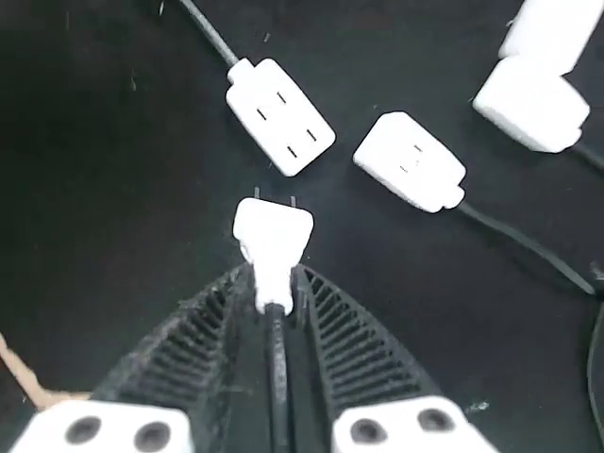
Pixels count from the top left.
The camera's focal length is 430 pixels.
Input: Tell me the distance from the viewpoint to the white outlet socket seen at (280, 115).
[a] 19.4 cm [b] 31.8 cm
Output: [a]
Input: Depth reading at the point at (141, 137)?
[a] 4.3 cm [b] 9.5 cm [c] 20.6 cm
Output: [c]
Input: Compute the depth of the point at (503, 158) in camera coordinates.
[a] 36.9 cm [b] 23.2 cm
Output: [b]
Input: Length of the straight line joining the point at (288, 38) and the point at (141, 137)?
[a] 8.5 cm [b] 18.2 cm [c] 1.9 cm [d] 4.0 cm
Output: [a]
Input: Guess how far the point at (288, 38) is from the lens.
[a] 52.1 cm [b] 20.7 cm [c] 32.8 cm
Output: [b]
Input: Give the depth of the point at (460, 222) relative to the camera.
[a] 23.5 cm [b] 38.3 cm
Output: [a]
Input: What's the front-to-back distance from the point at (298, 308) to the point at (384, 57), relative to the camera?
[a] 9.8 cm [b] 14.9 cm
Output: [a]
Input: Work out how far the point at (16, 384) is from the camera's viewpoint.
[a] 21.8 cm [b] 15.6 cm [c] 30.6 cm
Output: [a]
